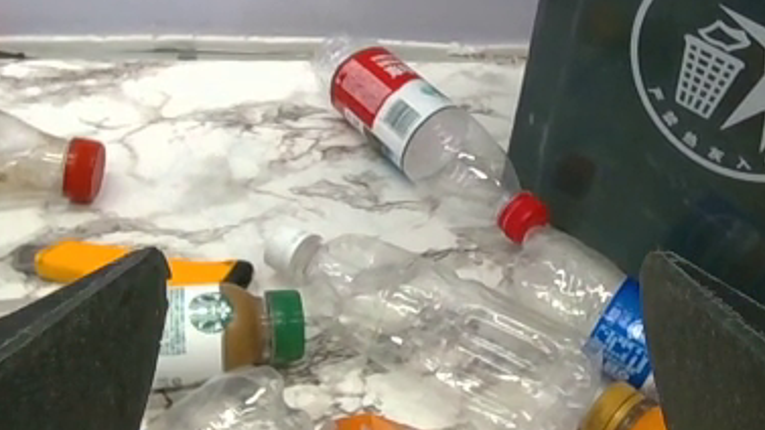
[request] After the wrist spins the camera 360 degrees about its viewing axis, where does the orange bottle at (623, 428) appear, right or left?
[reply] right
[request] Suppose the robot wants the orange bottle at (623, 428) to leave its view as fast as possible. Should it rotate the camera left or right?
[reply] left
